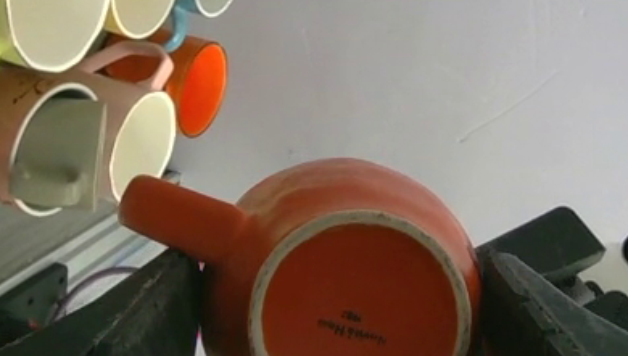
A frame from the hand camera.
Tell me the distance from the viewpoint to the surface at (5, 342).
55.5 cm.
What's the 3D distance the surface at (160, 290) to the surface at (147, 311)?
0.8 cm.
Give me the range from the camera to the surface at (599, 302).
22.9 cm.
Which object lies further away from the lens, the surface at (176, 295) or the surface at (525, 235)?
The surface at (525, 235).
